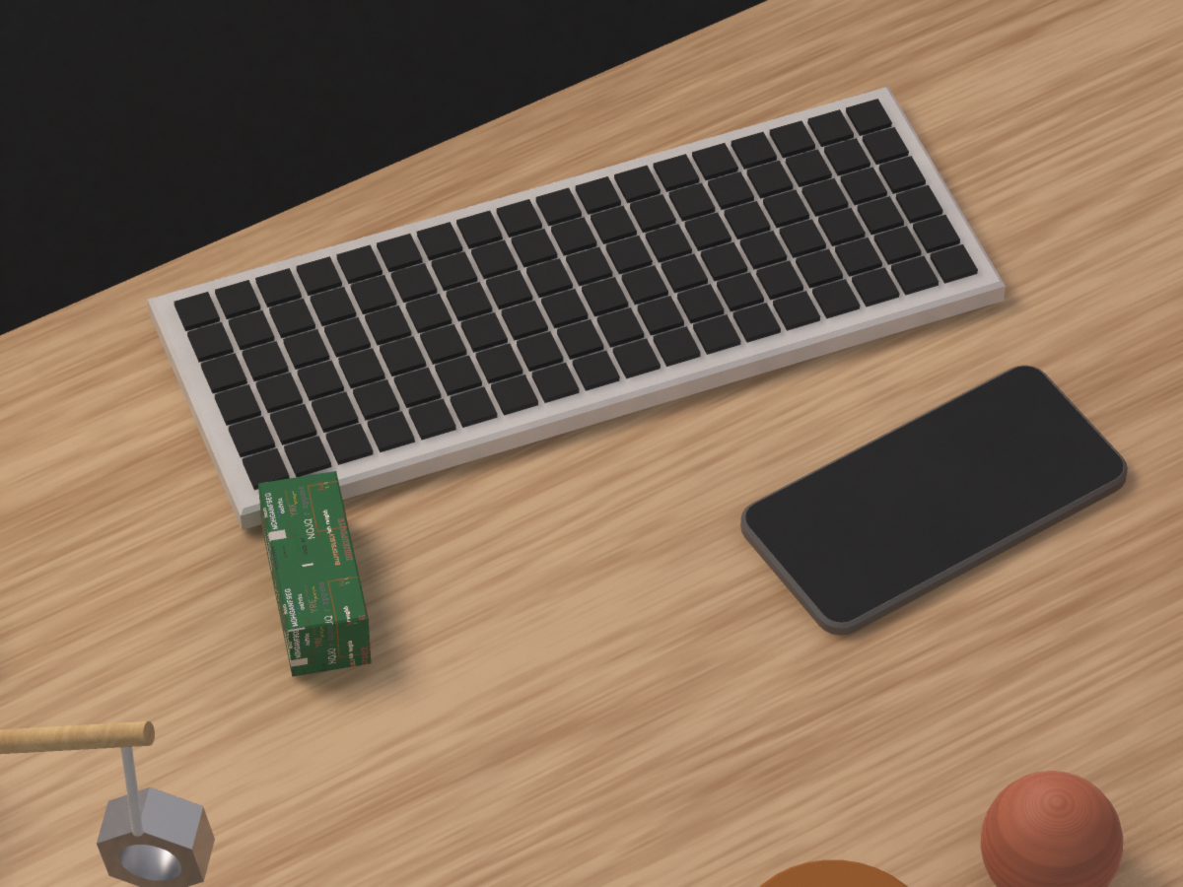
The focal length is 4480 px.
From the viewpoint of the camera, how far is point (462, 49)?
96.84 inches

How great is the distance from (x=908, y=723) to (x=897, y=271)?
0.234 m

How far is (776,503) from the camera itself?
192.0cm

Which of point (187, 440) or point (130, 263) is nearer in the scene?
point (187, 440)

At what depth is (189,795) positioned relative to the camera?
1.835m

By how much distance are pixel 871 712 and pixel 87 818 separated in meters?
0.327

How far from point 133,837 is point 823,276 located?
64.3cm

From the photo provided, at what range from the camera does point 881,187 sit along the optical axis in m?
2.021

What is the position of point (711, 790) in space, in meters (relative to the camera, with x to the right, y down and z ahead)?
(0.049, 0.143, 1.837)

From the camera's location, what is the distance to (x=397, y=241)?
2.000 m

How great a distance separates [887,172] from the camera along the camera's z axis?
2.027 metres

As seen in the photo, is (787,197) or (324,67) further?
(324,67)

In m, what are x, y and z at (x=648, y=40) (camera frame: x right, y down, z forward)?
(0.032, -0.229, 2.543)

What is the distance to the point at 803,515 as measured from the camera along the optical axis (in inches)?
75.42

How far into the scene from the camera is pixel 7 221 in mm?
2356

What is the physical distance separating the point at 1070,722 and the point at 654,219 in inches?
12.35

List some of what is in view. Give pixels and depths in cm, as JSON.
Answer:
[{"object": "nut", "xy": [161, 843], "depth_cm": 143.1}, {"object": "phone", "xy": [933, 499], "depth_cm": 192.1}]

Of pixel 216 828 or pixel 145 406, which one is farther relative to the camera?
pixel 145 406
